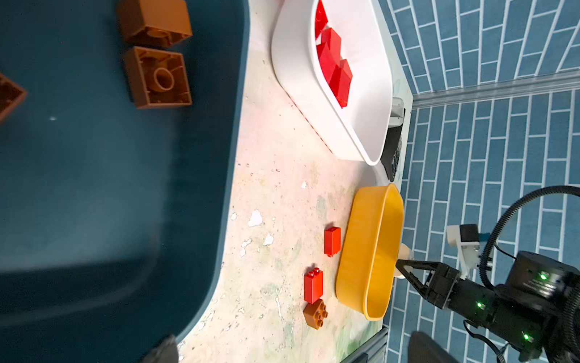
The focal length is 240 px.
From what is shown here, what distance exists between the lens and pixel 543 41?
0.592 metres

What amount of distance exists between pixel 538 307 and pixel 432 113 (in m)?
0.702

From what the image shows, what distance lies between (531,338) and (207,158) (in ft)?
1.451

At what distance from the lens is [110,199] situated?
0.166m

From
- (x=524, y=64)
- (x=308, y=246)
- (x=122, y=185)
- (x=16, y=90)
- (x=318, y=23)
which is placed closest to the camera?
(x=16, y=90)

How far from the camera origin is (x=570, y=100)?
0.661 m

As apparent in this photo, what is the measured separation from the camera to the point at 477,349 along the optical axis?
629 millimetres

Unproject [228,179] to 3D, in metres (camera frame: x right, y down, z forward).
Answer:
(-0.041, 0.000, 0.164)

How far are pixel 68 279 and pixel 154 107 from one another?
0.115 metres

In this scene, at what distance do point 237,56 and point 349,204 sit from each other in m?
0.365

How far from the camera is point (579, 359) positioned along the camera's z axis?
260 millimetres

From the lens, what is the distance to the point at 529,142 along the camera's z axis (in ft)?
2.257

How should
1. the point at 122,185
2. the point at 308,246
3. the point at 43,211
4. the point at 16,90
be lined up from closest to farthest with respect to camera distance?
1. the point at 16,90
2. the point at 43,211
3. the point at 122,185
4. the point at 308,246

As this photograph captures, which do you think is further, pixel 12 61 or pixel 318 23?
pixel 318 23

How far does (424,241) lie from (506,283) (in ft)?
1.559

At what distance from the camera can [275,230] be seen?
305 mm

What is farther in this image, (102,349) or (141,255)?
(141,255)

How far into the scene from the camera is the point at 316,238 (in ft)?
1.264

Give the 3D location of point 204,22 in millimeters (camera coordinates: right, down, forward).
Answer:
(-64, -109, 192)

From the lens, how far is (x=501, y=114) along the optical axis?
29.26 inches

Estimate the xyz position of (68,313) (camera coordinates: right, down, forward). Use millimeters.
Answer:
(-137, 76, 146)

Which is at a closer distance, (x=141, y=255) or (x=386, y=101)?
(x=141, y=255)

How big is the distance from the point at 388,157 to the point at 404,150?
0.792 feet
